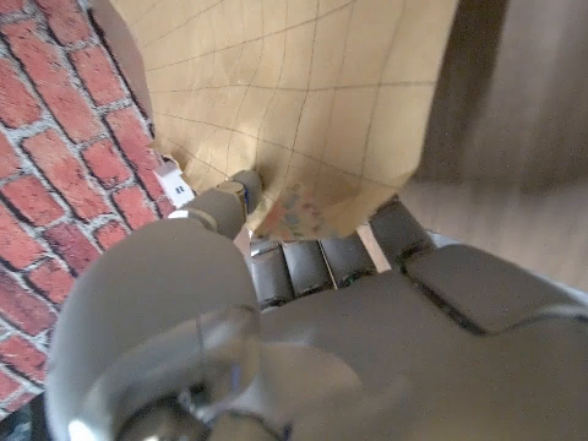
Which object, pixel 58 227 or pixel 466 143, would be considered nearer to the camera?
pixel 466 143

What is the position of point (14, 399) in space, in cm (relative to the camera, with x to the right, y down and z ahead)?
(-61.7, 36.4, 55.5)

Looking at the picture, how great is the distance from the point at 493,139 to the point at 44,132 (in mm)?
647

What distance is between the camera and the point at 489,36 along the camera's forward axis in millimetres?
101

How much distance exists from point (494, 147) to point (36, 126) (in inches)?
25.60

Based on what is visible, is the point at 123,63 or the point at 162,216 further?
the point at 162,216

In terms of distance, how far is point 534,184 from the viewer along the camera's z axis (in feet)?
0.373

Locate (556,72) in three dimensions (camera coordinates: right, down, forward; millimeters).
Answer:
(83, -43, 94)

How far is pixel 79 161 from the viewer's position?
1.679 ft

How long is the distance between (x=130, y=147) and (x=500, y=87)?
633 mm

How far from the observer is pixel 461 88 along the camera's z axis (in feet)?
0.380

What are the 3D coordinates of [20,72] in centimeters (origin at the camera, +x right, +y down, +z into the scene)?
(-45.4, -22.4, 43.0)

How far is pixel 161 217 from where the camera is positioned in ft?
2.123

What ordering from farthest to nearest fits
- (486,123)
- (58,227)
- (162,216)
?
(162,216), (58,227), (486,123)

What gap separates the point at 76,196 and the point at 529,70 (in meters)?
0.671

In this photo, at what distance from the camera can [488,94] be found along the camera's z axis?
110 millimetres

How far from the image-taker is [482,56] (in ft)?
0.347

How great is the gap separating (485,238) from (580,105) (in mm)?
63

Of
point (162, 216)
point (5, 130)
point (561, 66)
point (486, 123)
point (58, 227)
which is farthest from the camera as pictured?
point (162, 216)

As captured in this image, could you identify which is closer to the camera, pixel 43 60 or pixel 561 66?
pixel 561 66

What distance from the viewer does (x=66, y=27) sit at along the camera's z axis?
0.451 meters

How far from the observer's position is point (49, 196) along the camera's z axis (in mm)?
496

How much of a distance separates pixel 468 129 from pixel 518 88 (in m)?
0.021
